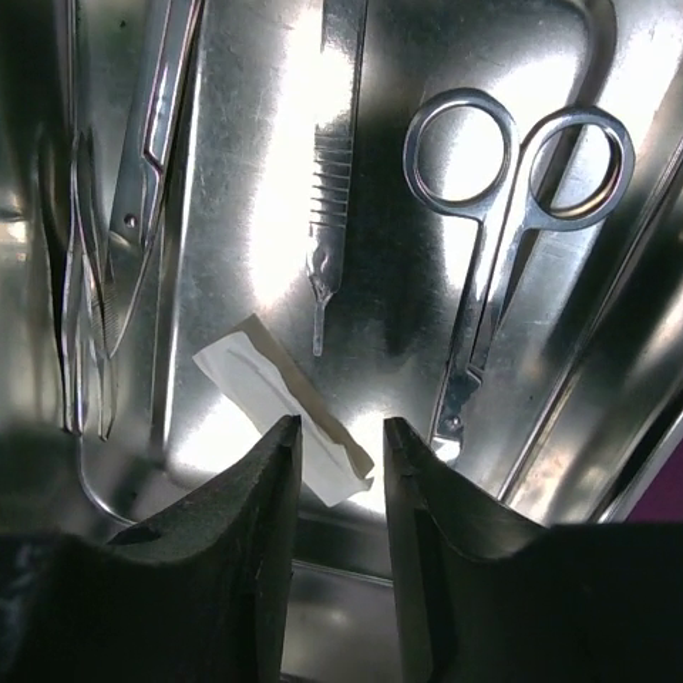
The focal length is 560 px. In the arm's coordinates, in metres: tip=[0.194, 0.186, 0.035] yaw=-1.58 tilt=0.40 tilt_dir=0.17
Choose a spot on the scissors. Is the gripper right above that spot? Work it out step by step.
Scissors: pixel (507, 209)
Where the gripper would land: (349, 379)
Gap right in the image ≈ 0.039 m
Gap up in the image ≈ 0.053 m
Image right, in the arm's axes = (cos(yaw), sin(yaw)) = (cos(-1.58), sin(-1.58)) = (-0.009, -1.000)
Image up, in the arm's axes = (-sin(yaw), cos(yaw)) = (1.000, -0.009)
Move = gap right · image right + gap up · image up = 0.039 · (-0.009, -1.000) + 0.053 · (1.000, -0.009) = (0.053, -0.039) m
Goal = tip + move = (0.194, 0.186) + (0.053, -0.039) = (0.247, 0.147) m
Length of the move = √(0.053² + (-0.039)²) = 0.066 m
Lined up (within 0.02 m)? 0.066 ≥ 0.02, so no
